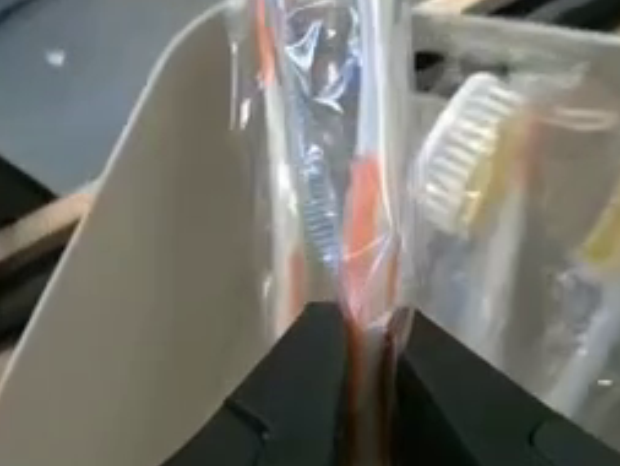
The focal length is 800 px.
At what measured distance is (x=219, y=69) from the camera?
17.8 cm

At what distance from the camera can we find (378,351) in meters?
0.10

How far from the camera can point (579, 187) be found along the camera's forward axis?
5.65 inches

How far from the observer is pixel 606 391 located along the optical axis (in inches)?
5.79

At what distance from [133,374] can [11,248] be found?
101 millimetres

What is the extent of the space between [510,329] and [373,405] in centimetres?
6.1

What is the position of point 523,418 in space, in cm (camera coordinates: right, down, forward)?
(2.0, 1.7, 7.4)

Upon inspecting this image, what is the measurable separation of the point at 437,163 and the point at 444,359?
0.07 m

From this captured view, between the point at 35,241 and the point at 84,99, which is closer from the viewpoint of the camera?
the point at 35,241

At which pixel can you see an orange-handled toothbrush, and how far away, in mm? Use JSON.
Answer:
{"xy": [341, 64], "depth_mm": 94}

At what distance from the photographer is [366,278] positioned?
3.73 inches

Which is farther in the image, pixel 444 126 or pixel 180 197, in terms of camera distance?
pixel 180 197

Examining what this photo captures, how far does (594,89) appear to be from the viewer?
147 millimetres

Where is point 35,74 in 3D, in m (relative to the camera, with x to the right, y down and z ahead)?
(-0.536, -0.308, 1.527)

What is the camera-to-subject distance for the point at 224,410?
0.248ft

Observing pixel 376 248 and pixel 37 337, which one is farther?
pixel 37 337

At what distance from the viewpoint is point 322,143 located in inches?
3.72

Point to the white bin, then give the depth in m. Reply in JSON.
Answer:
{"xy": [116, 312], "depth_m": 0.172}

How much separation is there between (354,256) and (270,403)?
0.02 metres
